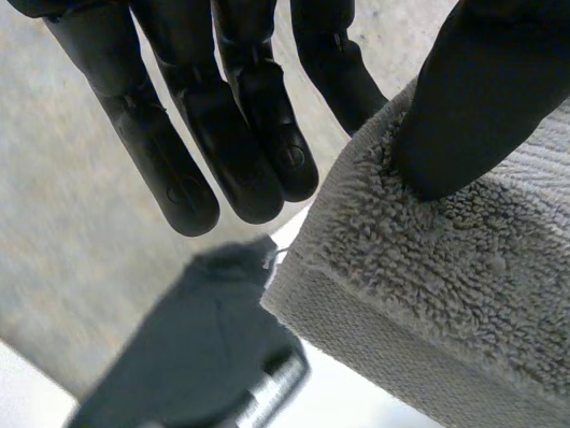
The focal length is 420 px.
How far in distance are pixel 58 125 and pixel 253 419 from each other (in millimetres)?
449

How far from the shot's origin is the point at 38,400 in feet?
1.828

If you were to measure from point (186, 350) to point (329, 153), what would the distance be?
0.368 m

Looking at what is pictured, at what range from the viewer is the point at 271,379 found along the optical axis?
336mm

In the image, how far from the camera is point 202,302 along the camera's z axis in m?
0.504

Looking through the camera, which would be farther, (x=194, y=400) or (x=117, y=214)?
(x=117, y=214)

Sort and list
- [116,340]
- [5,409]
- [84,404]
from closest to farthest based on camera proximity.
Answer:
[84,404]
[5,409]
[116,340]

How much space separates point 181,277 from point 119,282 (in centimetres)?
11.4

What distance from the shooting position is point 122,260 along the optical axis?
607 millimetres

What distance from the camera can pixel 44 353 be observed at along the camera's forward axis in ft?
1.976

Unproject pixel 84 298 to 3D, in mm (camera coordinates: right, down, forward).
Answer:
(-283, 120, 603)

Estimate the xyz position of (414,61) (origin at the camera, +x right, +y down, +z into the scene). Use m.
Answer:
(0.207, -0.243, 0.670)

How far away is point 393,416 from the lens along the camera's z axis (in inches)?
9.65

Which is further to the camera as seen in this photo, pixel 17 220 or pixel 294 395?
pixel 17 220

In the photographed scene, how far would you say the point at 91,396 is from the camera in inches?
17.69

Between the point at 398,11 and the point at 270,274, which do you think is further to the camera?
the point at 398,11

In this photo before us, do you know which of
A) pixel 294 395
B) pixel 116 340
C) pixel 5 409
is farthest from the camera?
pixel 116 340

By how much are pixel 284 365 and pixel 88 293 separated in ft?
1.262

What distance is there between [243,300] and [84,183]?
0.939ft

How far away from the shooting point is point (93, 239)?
23.33 inches

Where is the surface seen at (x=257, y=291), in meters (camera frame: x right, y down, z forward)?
(-0.030, 0.086, 0.465)

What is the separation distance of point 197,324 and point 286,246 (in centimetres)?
17.7

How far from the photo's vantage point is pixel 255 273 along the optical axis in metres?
0.528
